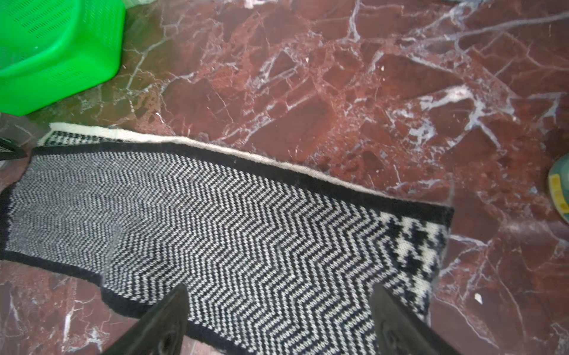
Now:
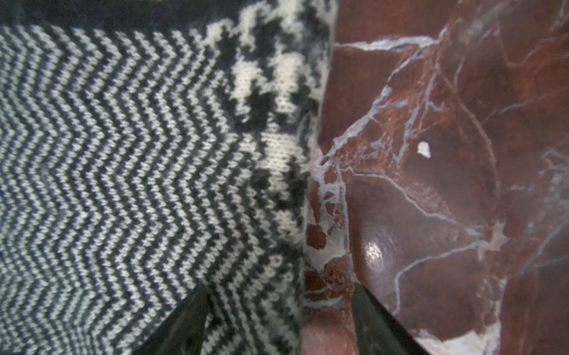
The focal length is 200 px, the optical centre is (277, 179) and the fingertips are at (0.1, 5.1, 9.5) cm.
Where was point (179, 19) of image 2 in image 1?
[365, 202]
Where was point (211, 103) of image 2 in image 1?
[381, 249]
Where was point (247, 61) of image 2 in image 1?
[406, 241]
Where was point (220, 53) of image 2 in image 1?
[388, 228]
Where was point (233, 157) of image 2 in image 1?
[393, 279]
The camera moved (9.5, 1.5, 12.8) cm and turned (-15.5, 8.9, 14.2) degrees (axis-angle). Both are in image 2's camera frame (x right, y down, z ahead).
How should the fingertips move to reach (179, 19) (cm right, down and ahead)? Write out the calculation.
Same point in image 1: (365, 202)
Lens distortion: small
With the camera's turn undone = (365, 202) rotated by (15.5, -8.9, -14.2) degrees = (328, 130)
Parallax in x = 328 - 179 = 149 px
Pixels from centre = 328 - 277 = 51 px
Depth = (focal length · move right - pixels from centre · move ahead) / parallax = (200 · 9.5 - 51 · 12.8) / 149 = (1900 - 652.8) / 149 = 1247.2 / 149 = 8.4 cm
Right of the camera ≈ -4.2 cm
Down from the camera ≈ -6.3 cm
From the fingertips = (right, down, depth) - fingertips = (-4.2, -6.3, 8.4) - (0.1, 5.1, 9.5) = (-4.3, -11.4, -1.1) cm
Between the fingers? no
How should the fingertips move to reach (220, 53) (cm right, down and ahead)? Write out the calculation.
Same point in image 1: (388, 228)
Lens distortion: small
With the camera's turn undone = (388, 228) rotated by (15.5, -8.9, -14.2) degrees = (351, 149)
Parallax in x = 351 - 220 = 131 px
Pixels from centre = 351 - 277 = 74 px
Depth = (focal length · move right - pixels from centre · move ahead) / parallax = (200 · 9.5 - 74 · 12.8) / 131 = (1900 - 947.2) / 131 = 952.8 / 131 = 7.3 cm
Right of the camera ≈ -2.1 cm
Down from the camera ≈ -4.3 cm
From the fingertips = (right, down, depth) - fingertips = (-2.1, -4.3, 7.3) - (0.1, 5.1, 9.5) = (-2.2, -9.4, -2.2) cm
Between the fingers? no
